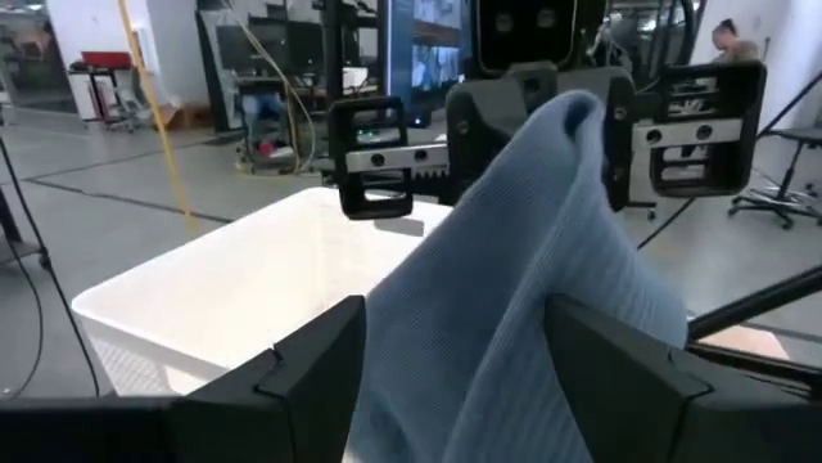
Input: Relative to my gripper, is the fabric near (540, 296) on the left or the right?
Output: From what I can see, right.
